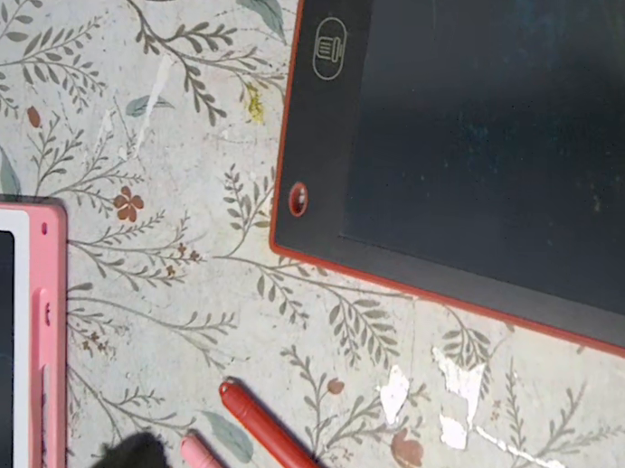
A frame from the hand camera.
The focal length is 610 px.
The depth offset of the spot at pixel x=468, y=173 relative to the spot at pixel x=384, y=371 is -3.0 cm.
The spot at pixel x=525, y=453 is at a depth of 19.8 cm.
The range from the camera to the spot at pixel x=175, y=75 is 25.3 cm.
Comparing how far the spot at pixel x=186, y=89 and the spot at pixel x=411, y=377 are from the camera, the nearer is the spot at pixel x=411, y=377.
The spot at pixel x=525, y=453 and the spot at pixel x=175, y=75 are 18.2 cm apart.
